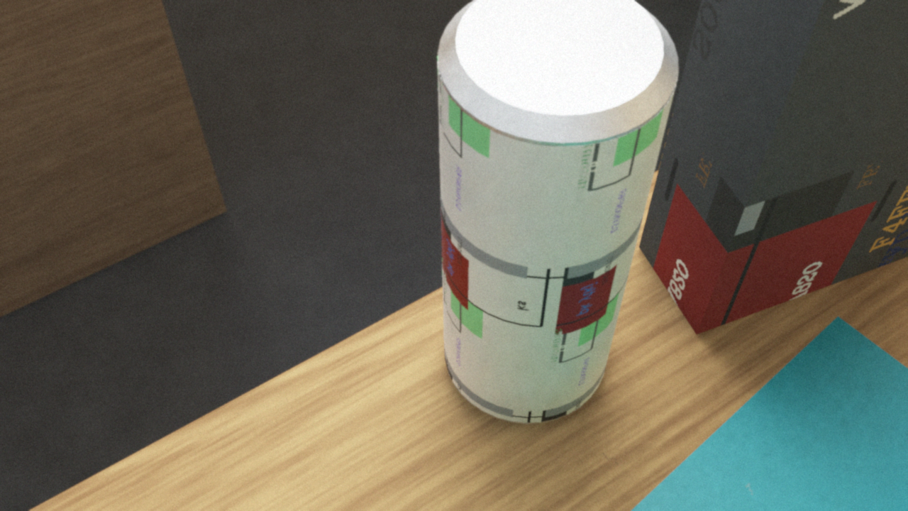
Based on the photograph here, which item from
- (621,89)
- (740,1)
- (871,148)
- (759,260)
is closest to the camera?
(621,89)

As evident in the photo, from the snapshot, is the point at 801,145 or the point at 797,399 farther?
the point at 797,399

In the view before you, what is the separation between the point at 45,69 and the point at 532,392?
107.4 cm

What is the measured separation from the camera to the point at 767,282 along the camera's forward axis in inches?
12.06

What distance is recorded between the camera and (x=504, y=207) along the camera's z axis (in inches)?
8.38

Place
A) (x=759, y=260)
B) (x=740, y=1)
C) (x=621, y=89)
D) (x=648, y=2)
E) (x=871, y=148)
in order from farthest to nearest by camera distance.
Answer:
(x=648, y=2) → (x=759, y=260) → (x=871, y=148) → (x=740, y=1) → (x=621, y=89)

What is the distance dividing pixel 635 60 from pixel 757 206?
84mm

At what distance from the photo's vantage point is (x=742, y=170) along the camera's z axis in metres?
0.258

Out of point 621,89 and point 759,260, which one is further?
point 759,260

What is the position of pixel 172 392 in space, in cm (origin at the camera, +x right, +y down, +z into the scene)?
(-40.0, 19.5, 133.8)

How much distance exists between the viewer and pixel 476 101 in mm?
197

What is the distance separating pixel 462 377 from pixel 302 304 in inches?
45.73

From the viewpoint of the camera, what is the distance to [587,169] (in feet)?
0.654

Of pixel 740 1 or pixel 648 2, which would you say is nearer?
pixel 740 1

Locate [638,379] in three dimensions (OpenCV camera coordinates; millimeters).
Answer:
(60, 40, 307)

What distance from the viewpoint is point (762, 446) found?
29.3cm

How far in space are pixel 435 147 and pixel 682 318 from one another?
1321 mm

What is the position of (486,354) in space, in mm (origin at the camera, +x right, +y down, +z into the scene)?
(9, 28, 267)

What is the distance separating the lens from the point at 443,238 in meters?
0.251

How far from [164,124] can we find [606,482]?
1.174 metres

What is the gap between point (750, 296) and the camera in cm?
30.9

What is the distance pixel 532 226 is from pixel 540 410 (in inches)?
3.54

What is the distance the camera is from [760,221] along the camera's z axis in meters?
0.272
